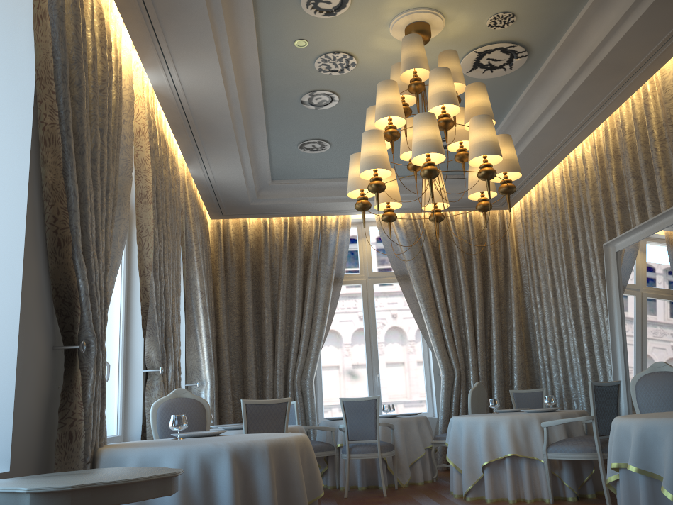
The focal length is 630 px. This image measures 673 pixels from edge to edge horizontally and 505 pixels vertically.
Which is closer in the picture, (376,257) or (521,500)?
(521,500)

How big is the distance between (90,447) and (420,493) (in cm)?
453

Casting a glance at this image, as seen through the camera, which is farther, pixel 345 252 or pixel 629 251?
pixel 345 252

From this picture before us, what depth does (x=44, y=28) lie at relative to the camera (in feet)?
12.0

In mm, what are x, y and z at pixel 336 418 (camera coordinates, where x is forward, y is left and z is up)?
(8324, 0, -2195)

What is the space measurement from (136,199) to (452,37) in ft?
11.0

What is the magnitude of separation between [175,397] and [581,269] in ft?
18.3

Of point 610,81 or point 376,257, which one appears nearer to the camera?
point 610,81

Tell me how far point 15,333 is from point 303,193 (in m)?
6.44

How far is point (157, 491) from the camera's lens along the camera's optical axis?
2597 mm

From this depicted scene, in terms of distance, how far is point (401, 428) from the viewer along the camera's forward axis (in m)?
7.98

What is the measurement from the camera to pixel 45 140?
3693mm

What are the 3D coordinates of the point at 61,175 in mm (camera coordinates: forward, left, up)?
(3697, 1621, 453)

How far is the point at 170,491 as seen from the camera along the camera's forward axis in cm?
265

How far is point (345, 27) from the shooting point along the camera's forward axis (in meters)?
5.68

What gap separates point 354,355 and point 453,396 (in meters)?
7.16

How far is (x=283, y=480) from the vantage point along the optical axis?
380 centimetres

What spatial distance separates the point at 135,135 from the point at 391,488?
16.7 feet

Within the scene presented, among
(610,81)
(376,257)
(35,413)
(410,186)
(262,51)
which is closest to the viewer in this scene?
(35,413)

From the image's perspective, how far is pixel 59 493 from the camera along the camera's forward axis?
2.33m

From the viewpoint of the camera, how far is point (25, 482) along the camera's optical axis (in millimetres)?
2547

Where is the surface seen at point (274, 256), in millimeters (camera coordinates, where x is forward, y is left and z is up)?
(10293, 1022, -64)

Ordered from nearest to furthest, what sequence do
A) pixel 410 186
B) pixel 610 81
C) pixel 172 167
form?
pixel 610 81
pixel 172 167
pixel 410 186
